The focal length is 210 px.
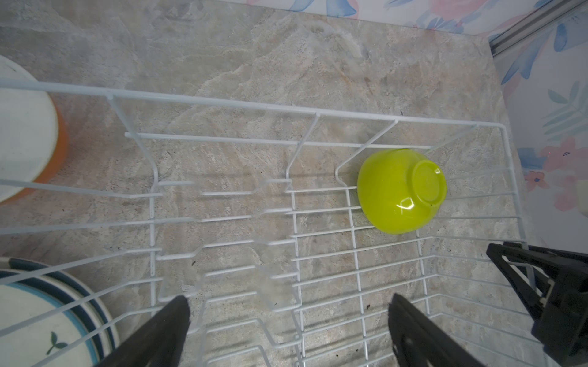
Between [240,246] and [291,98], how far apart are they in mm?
199

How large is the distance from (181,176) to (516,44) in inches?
29.70

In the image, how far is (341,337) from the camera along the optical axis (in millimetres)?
270

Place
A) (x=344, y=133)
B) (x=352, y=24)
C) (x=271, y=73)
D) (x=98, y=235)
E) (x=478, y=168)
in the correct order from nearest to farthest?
(x=98, y=235) < (x=271, y=73) < (x=344, y=133) < (x=352, y=24) < (x=478, y=168)

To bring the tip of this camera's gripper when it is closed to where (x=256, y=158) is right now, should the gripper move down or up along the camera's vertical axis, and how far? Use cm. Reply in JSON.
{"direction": "up", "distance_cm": 8.7}

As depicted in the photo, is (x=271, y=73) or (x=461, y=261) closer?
(x=271, y=73)

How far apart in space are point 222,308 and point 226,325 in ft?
0.060

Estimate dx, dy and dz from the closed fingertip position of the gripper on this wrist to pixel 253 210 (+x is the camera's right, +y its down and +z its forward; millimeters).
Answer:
(-43, -25, 162)

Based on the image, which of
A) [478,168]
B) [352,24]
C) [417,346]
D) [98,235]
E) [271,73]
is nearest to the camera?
[417,346]

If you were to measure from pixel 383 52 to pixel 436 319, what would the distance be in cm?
42.3

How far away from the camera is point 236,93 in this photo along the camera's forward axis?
10.57 inches

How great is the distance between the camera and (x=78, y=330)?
167mm

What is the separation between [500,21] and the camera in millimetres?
441

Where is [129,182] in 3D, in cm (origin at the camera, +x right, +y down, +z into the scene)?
(-17.1, -0.7, 21.9)

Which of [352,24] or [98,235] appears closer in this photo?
[98,235]

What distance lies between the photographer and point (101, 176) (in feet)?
0.696

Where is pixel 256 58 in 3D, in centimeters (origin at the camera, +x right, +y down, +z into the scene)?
(-4.5, -16.8, 28.4)

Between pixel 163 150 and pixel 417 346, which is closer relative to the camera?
pixel 417 346

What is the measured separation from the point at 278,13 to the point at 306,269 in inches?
13.60

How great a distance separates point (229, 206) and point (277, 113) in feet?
0.437

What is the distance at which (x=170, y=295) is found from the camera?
0.713 feet

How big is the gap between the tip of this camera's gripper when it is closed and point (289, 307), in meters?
0.182

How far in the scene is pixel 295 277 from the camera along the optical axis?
0.857 feet

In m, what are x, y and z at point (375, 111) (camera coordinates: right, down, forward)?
(0.143, -0.118, 0.338)

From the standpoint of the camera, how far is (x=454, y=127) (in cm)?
39.4

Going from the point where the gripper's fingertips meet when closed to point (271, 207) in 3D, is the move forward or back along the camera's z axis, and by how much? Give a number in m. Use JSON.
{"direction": "forward", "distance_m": 0.169}

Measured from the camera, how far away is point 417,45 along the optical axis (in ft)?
1.284
